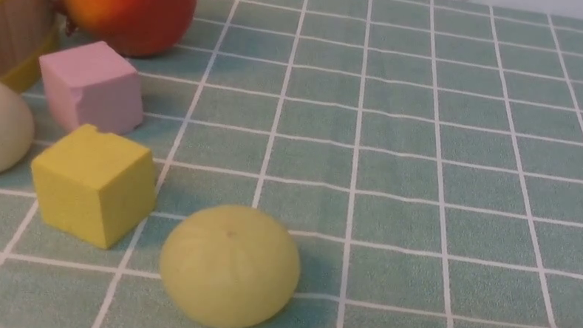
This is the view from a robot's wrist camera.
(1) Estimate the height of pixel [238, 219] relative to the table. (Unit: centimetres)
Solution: about 3.6 centimetres
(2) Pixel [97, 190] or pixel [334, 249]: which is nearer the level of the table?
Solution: pixel [334, 249]
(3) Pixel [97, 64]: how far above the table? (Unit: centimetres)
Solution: about 3.6 centimetres
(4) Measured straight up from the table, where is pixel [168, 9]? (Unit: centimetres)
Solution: about 3.9 centimetres
